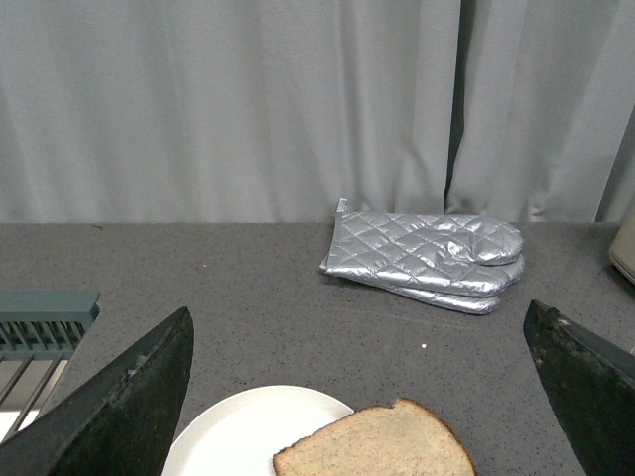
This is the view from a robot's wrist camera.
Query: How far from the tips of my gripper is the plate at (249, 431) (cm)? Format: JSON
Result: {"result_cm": 29.4}
